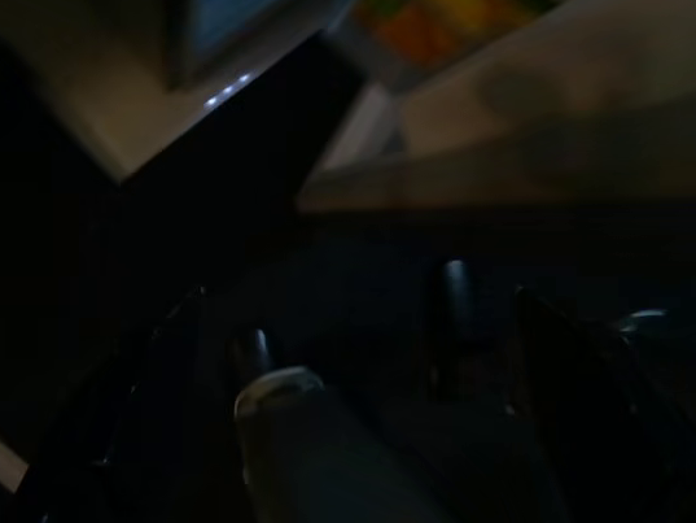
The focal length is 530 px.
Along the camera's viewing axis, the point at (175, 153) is 0.58 metres out.
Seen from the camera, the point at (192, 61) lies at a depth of 0.53 metres.
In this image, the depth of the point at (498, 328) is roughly 0.67 metres.
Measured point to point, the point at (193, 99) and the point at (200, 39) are 0.11 metres apart.
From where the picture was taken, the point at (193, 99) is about 0.59 metres away.
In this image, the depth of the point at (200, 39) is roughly 0.49 metres.
